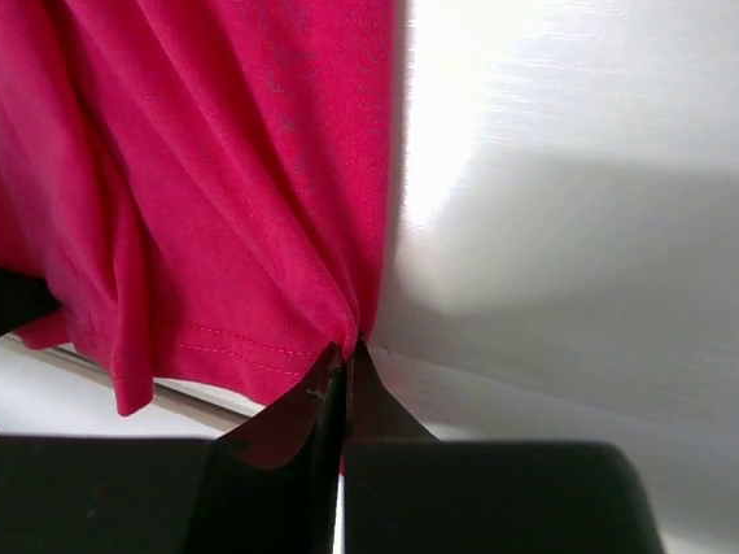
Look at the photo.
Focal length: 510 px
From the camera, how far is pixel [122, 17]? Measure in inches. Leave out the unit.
4.7

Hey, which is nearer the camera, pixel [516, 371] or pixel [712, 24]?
pixel [712, 24]

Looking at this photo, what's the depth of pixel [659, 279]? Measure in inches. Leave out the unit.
4.2

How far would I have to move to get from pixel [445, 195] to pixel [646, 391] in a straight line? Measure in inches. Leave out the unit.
2.7

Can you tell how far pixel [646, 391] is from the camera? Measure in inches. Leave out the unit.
4.8

